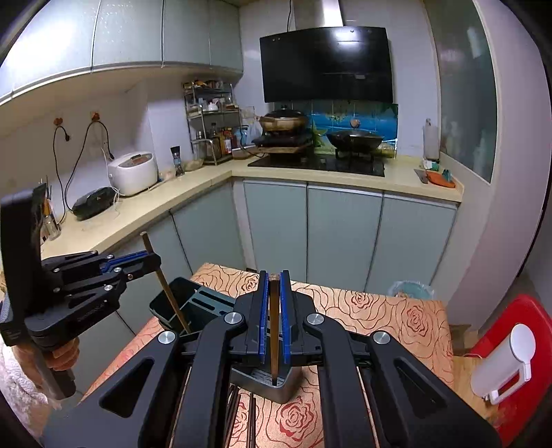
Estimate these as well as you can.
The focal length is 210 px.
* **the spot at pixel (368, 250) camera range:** 100.4 centimeters.
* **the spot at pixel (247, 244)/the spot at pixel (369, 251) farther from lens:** The spot at pixel (247, 244).
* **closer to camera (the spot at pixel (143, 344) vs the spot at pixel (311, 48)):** The spot at pixel (143, 344).
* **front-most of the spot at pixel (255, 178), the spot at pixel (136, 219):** The spot at pixel (136, 219).
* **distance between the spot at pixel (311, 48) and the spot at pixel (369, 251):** 126.6 centimeters.
